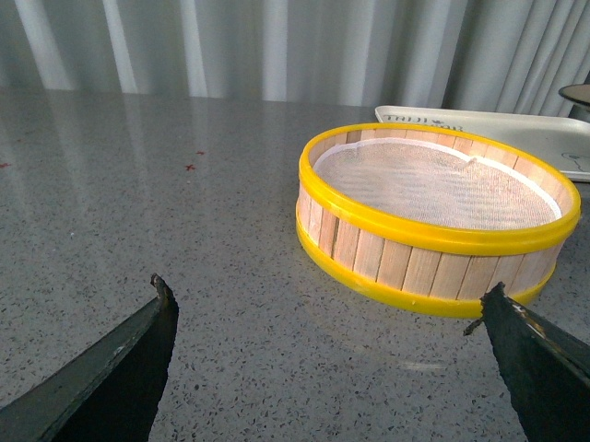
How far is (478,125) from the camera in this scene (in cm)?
67.1

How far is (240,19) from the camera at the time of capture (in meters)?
0.676

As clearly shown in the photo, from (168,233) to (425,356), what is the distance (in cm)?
22.6

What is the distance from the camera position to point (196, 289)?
0.859 ft

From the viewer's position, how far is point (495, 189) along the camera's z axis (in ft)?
1.177

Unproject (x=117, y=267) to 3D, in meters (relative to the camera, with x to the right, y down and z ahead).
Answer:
(-0.135, 0.031, 0.279)

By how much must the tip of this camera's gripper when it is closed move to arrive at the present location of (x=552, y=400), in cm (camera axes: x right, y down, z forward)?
(4.5, 1.5, -2.5)

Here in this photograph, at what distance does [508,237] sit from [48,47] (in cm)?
82.6

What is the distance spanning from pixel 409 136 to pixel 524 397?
357 mm

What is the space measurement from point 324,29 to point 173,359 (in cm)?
65.7

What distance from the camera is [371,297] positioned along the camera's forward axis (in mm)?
260

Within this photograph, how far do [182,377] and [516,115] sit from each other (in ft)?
2.483

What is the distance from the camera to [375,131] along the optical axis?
397 mm

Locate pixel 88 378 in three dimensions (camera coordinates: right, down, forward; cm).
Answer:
(-3.8, 2.8, 6.6)

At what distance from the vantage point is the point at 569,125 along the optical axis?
68.4cm

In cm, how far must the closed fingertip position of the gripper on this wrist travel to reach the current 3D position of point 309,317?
14.8

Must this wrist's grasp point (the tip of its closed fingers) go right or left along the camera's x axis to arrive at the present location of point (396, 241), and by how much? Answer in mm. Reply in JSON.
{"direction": "right", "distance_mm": 56}

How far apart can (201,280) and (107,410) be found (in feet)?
0.673

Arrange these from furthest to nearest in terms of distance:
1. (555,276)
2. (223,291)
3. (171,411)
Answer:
1. (555,276)
2. (223,291)
3. (171,411)

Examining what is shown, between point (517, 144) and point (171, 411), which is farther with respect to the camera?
point (517, 144)

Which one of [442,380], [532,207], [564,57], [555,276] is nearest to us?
[442,380]

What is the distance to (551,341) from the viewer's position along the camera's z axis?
77mm

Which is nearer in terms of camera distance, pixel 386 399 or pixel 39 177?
pixel 386 399

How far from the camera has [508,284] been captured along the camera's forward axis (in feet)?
0.795

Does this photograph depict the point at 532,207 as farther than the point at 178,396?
Yes

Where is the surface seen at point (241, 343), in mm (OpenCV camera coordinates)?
(-32, 71, 223)

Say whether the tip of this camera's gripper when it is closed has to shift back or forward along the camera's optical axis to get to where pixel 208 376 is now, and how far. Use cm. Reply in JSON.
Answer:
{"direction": "forward", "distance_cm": 10.1}
